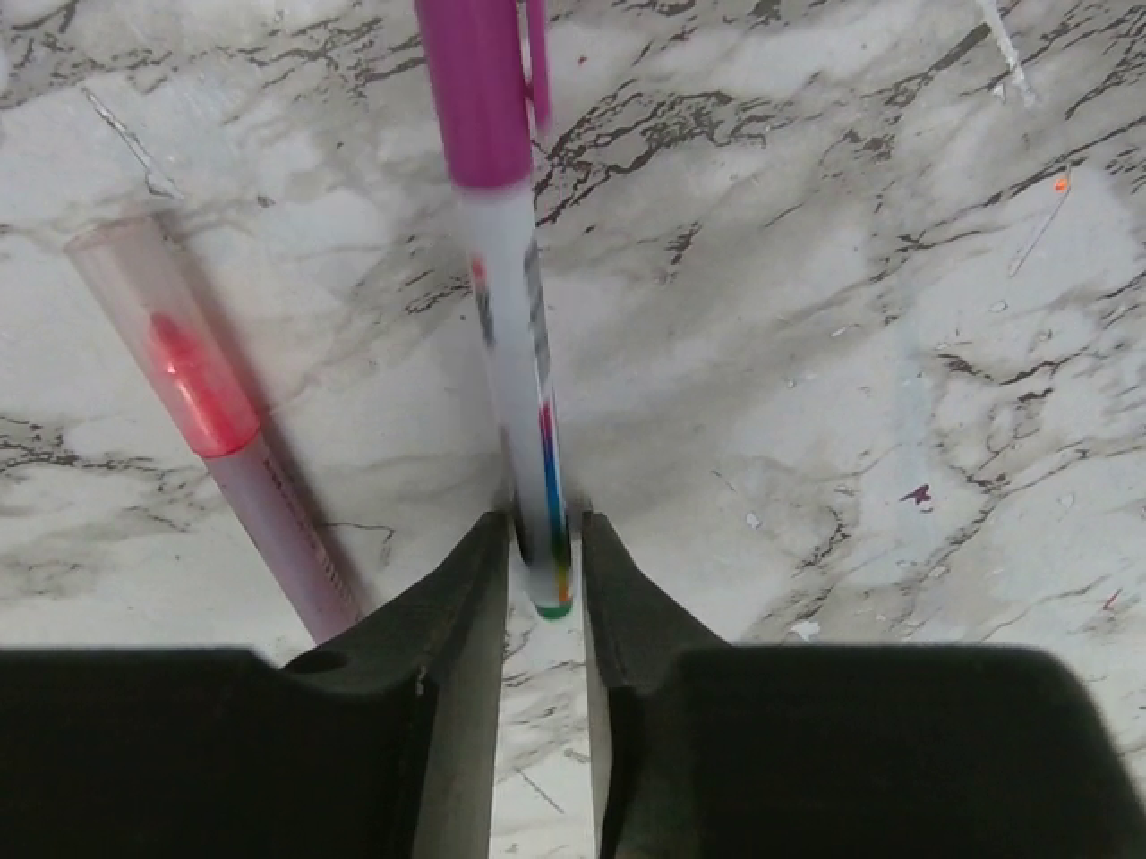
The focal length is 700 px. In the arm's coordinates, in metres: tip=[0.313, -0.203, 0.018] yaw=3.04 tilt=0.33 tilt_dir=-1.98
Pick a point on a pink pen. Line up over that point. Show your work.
Pink pen: at (126, 263)
Going straight down, the gripper lands at: (547, 527)
Error right in the image ~ -0.063 m
Error up in the image ~ 0.062 m
Image right, in the arm's axes = (cos(yaw), sin(yaw)) = (cos(3.04), sin(3.04)) = (-0.995, 0.101)
Image up, in the arm's axes = (-sin(yaw), cos(yaw)) = (-0.101, -0.995)
Move = error right * image right + error up * image up = -0.063 * (-0.995, 0.101) + 0.062 * (-0.101, -0.995) = (0.056, -0.068) m
New position = tip + move = (0.313, -0.203) + (0.056, -0.068) = (0.369, -0.271) m
Distance to move = sqrt(0.056**2 + (-0.068)**2) = 0.088 m
Lined up before moving (within 0.02 m)? 0.088 >= 0.02, so no
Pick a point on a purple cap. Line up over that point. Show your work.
Purple cap: at (471, 40)
Going straight down, the gripper lands at: (547, 527)
Error right in the image ~ -0.008 m
Error up in the image ~ 0.092 m
Image right, in the arm's axes = (cos(yaw), sin(yaw)) = (cos(3.04), sin(3.04)) = (-0.995, 0.101)
Image up, in the arm's axes = (-sin(yaw), cos(yaw)) = (-0.101, -0.995)
Move = error right * image right + error up * image up = -0.008 * (-0.995, 0.101) + 0.092 * (-0.101, -0.995) = (-0.001, -0.092) m
New position = tip + move = (0.313, -0.203) + (-0.001, -0.092) = (0.312, -0.295) m
Distance to move = sqrt((-0.001)**2 + (-0.092)**2) = 0.092 m
Lined up before moving (within 0.02 m)? 0.092 >= 0.02, so no
